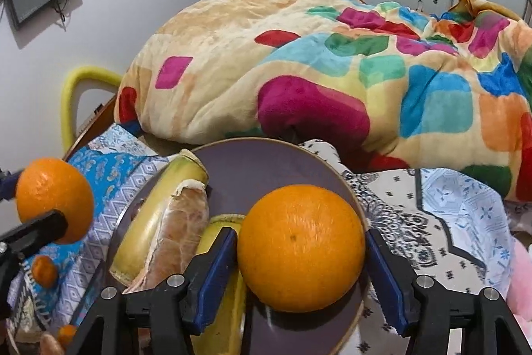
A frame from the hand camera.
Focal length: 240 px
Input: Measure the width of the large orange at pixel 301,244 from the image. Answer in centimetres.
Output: 5.7 centimetres
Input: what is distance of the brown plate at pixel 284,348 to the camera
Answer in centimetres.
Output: 10.4 centimetres
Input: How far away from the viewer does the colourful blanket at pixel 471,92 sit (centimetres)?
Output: 29.4 centimetres
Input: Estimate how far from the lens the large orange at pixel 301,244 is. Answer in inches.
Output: 3.7 inches
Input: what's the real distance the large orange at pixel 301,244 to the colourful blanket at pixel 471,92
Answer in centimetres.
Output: 37.3 centimetres
